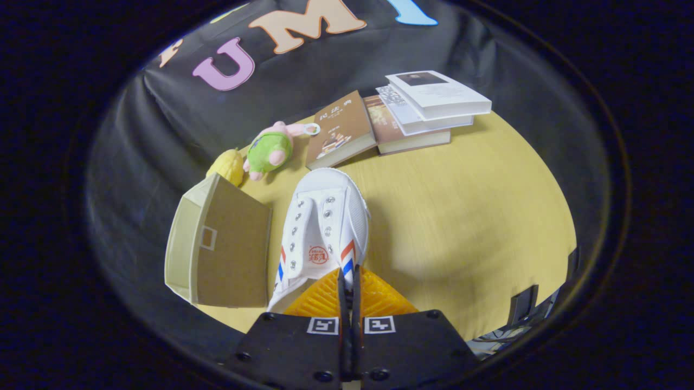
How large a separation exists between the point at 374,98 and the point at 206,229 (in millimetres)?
572

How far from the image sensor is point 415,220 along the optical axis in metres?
0.273

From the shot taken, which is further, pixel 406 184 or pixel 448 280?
pixel 406 184

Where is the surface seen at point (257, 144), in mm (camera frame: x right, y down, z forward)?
(-238, -168, 386)

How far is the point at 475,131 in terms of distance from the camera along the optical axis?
306 mm

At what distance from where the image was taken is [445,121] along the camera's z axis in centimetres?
27.5

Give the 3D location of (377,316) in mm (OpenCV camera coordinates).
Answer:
(14, 70, 76)

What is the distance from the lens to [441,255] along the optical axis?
230 millimetres

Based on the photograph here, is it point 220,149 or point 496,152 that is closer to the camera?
point 496,152

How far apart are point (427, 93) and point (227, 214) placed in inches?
18.63

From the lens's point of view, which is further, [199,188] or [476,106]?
[199,188]

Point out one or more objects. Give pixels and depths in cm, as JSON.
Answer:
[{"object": "storage box", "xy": [222, 246], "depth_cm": 23.5}, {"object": "white canvas shoe", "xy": [322, 227], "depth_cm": 15.6}, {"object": "yellow wooden table", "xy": [466, 216], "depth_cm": 24.1}]

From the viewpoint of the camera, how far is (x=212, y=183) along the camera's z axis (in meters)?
0.249

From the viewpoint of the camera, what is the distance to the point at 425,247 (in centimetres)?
24.6

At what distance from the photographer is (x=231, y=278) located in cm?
22.6

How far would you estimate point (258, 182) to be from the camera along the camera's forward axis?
47.9 cm

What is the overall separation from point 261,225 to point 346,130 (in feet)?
0.983

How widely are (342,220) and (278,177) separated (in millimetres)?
367
